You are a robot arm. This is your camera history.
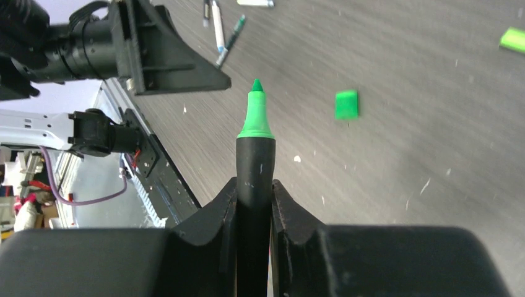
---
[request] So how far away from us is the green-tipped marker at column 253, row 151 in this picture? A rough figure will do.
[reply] 0.11 meters
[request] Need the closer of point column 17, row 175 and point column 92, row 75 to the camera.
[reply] point column 92, row 75
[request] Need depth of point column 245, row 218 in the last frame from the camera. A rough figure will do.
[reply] 0.11 meters
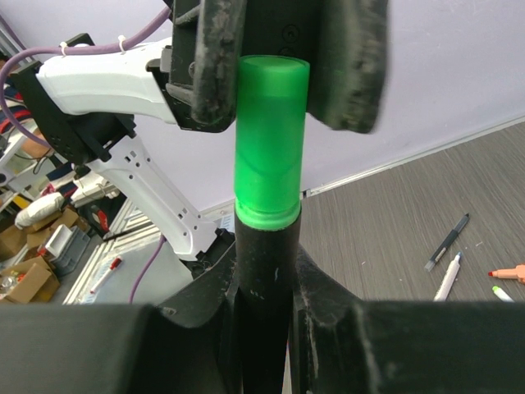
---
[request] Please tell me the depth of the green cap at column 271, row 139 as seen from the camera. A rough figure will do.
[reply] 0.07 meters
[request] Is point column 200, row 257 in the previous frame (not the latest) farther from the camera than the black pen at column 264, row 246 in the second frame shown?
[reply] no
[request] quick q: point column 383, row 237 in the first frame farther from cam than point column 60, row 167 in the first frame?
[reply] no
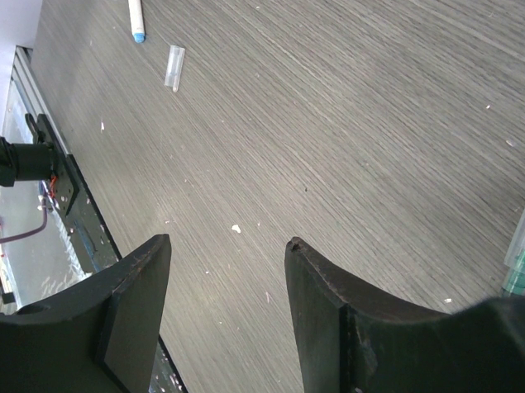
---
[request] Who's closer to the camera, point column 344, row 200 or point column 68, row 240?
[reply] point column 344, row 200
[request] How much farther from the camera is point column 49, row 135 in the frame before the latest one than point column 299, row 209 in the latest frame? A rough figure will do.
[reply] 0.14 meters
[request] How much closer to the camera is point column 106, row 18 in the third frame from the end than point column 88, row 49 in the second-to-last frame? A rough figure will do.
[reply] 0.08 meters
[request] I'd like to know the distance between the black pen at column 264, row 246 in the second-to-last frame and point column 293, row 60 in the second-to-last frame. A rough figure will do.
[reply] 0.04 meters
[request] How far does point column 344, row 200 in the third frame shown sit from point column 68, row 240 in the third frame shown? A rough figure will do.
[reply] 0.50 meters
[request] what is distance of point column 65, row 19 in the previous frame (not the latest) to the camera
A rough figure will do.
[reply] 0.66 meters
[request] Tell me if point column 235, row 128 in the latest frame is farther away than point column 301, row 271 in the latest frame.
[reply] yes
